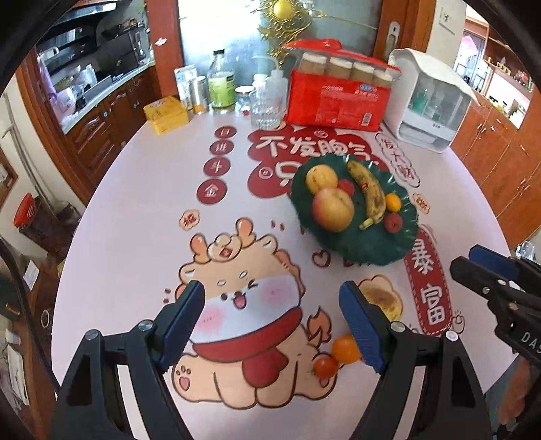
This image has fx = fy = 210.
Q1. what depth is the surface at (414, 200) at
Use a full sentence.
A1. The camera is separated from the surface at (414, 200) by 36.6 centimetres.

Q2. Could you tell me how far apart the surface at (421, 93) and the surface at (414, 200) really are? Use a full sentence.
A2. From the surface at (421, 93) to the surface at (414, 200) it is 33.2 centimetres.

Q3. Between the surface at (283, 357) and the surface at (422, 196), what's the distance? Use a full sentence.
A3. A string stretched from the surface at (283, 357) to the surface at (422, 196) would measure 43.5 centimetres.

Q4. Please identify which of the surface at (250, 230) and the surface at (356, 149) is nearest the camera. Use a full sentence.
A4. From the camera's viewpoint, the closer of the surface at (250, 230) and the surface at (356, 149) is the surface at (250, 230).

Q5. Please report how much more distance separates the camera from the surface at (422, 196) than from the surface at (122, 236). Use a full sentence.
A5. The depth gap between the surface at (122, 236) and the farther surface at (422, 196) is 8.0 centimetres.

